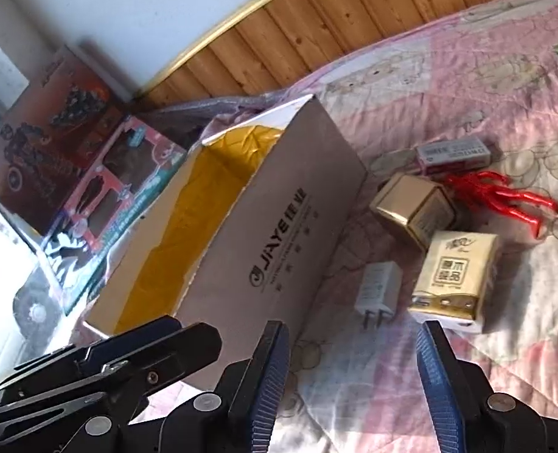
Check whether the camera can see a tan case. (yes/no) yes
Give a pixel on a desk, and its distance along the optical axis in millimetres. I don't see any desk in this image.
What's the depth to the box at (286, 245)? No need to be exact. about 343 millimetres
Range to the spot at (293, 285)? No need to be exact. about 345 millimetres
Where in the image do you see the charger, and how far from the camera (in millimetres)? (379, 292), 291 millimetres
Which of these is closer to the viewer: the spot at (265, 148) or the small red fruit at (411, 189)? I can't find the small red fruit in this picture.
I'd like to know the distance between the spot at (349, 396) and the spot at (72, 191). No need to be exact. about 969 millimetres
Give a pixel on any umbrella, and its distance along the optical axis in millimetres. I can't tell, because I don't see any umbrella.
